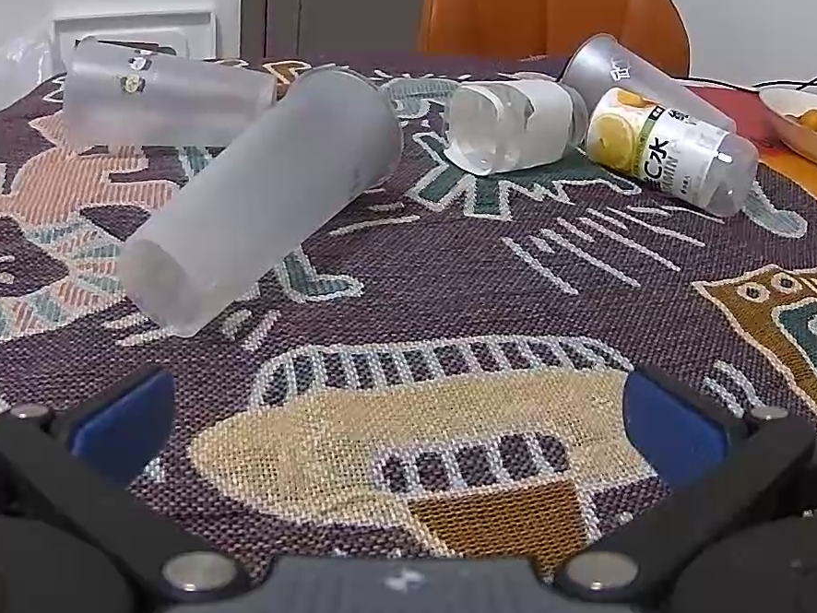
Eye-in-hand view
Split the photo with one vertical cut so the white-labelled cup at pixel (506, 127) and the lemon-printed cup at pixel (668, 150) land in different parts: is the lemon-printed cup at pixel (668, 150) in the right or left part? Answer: Right
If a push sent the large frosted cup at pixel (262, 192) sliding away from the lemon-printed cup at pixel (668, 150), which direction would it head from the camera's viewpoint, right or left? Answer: Left
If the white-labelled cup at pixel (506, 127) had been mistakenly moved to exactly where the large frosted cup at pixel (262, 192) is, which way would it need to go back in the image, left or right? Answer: Right
